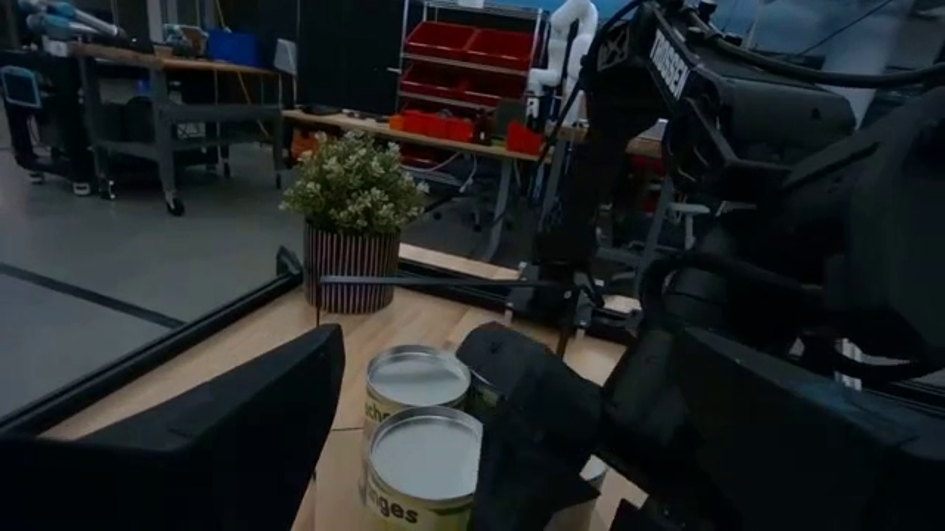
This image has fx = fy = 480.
The gap from the gripper tips to the can at <428, 437> is around 17 cm.
